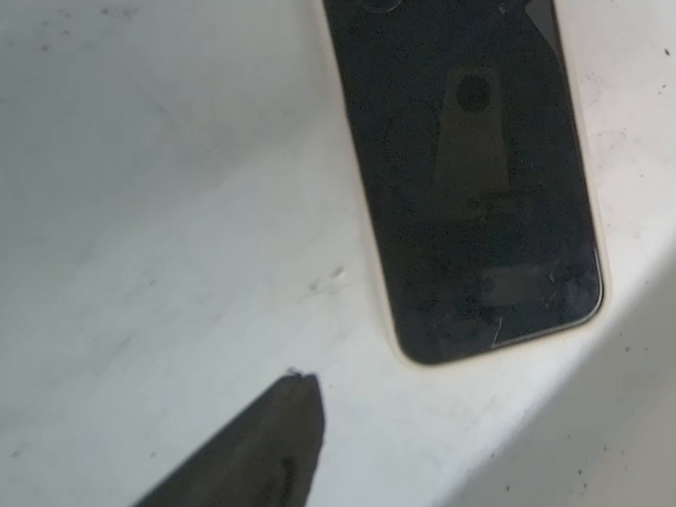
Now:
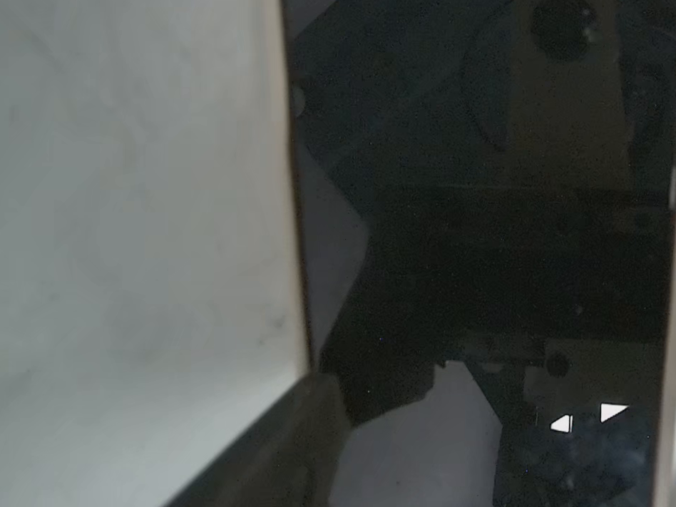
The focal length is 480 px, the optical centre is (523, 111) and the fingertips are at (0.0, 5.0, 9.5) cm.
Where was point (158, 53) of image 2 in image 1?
[242, 113]
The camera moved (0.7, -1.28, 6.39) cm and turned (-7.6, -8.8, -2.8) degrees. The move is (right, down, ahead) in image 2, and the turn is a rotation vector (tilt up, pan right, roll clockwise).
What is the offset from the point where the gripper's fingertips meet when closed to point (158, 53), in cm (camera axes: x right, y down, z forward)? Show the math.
In image 1: (242, 113)
Lens distortion: small
Without the rotation = (242, 113) rotated by (7.6, 8.8, 2.8) degrees = (333, 40)
Shift in x = 333 − 158 = 175 px
Pixels from centre = 333 − 523 = -190 px
Depth = (focal length × move right − pixels from centre × move ahead) / shift = (480 × 0.7 − (-190) × 6.39) / 175 = (336 − (-1214.1)) / 175 = 1550.1 / 175 = 8.9 cm
Right of the camera = (x − centre x) × depth / focal length = (158 − 523) × 8.9 / 480 = -6.8 cm
Down from the camera = (y − centre y) × depth / focal length = (53 − 111) × 8.9 / 480 = -1.1 cm
Offset = (right, down, depth) − fingertips = (-6.8, -1.1, 8.9) − (0.0, 5.0, 9.5) = (-6.8, -6.1, -0.6) cm
Would closing now pinch that exact spot? no
